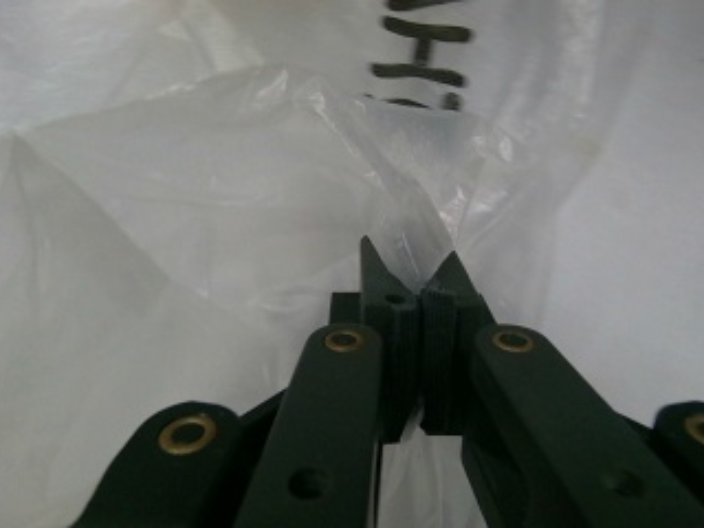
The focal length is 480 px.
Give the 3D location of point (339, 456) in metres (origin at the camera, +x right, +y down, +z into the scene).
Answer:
(-0.001, 0.022, 0.054)

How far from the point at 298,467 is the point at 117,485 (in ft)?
0.06

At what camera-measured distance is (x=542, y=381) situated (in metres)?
0.06

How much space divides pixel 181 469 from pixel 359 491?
0.065 ft

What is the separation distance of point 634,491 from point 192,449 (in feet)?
0.16

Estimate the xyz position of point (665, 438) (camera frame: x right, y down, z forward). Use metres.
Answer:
(0.038, 0.021, 0.057)

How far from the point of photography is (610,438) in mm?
53

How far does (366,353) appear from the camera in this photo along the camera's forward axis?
7.0 cm

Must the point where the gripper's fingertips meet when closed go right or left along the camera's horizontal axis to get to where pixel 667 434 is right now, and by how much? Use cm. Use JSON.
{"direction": "right", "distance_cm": 2.5}

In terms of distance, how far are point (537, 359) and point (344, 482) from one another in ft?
0.11

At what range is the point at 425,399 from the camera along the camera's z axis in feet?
0.27

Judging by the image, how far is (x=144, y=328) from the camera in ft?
0.54

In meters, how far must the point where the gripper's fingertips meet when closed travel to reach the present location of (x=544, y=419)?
0.06

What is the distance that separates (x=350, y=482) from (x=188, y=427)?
0.02 meters

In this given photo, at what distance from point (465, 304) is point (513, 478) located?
2.9 centimetres

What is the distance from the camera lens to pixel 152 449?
56 millimetres

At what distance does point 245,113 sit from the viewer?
0.17 metres

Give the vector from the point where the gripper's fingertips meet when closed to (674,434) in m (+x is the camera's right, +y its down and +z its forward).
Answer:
(0.026, 0.013, -0.056)

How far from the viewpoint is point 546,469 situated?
0.05 m

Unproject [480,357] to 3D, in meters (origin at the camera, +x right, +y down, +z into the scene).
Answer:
(0.019, 0.014, 0.069)

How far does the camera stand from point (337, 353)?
0.07 meters
